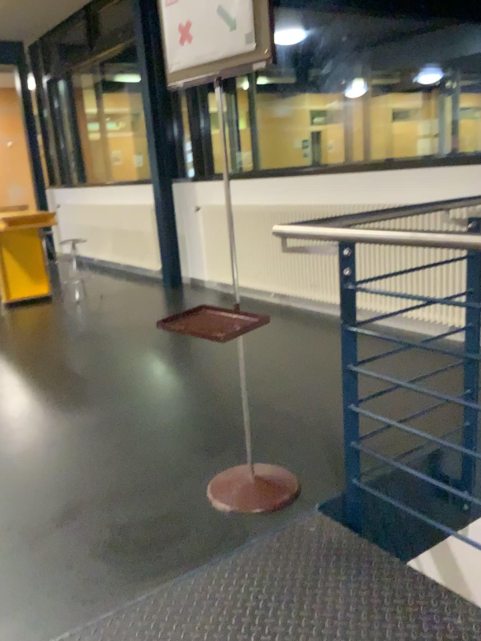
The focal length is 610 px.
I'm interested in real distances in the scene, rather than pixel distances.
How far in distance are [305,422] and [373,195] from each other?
2058 millimetres

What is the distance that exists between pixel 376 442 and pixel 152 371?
1728mm

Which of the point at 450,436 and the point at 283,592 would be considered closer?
the point at 283,592

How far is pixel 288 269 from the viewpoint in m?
4.91

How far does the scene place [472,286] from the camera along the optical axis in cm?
175

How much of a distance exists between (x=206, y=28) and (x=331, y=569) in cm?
169

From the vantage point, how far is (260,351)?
153 inches

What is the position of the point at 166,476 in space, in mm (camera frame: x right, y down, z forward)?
(-298, 632, 2453)

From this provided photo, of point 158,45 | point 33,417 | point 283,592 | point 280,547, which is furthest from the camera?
point 33,417

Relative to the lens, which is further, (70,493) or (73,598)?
(70,493)

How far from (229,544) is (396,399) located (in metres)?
1.03

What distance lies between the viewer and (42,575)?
6.17 feet

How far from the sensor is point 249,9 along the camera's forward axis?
68.1 inches

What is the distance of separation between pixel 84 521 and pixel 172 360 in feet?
6.11

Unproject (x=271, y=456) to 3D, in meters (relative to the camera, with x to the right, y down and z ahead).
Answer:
(0.13, 0.57, 2.55)

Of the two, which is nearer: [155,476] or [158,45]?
[158,45]

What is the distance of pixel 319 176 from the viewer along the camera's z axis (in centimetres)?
470

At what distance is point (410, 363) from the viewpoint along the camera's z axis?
290cm

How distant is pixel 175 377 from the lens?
3650 millimetres

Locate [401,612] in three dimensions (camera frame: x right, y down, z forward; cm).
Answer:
(43, 78, 161)

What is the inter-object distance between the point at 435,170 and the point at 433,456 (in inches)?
82.2

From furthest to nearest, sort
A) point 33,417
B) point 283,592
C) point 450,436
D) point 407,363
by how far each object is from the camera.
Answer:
point 33,417 → point 407,363 → point 450,436 → point 283,592

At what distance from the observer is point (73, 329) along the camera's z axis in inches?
194
